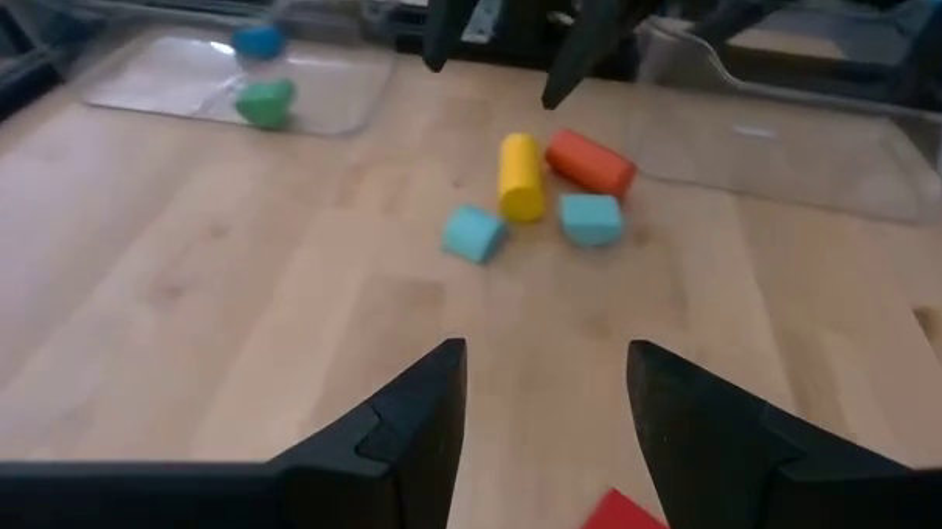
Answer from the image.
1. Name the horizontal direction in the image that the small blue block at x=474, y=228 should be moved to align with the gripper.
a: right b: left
a: right
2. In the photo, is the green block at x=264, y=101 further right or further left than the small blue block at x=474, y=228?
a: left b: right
a: left
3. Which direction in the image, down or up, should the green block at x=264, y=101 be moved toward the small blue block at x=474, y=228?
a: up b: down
b: down
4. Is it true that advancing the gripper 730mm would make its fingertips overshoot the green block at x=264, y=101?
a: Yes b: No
a: Yes
